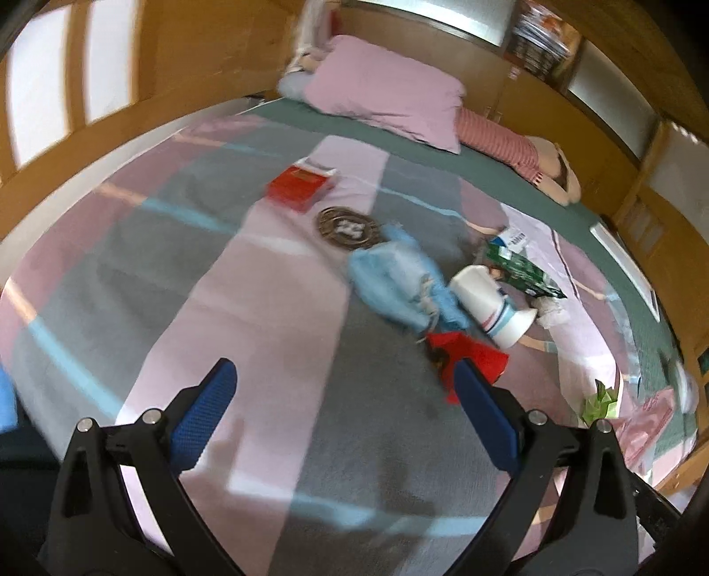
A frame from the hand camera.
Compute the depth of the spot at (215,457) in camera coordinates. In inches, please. 5.2
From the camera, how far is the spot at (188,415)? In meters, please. 0.068
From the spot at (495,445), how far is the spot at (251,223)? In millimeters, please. 286
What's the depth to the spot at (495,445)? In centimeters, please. 6.9
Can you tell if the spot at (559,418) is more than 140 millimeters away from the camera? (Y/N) Y
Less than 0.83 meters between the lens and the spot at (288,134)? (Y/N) Y
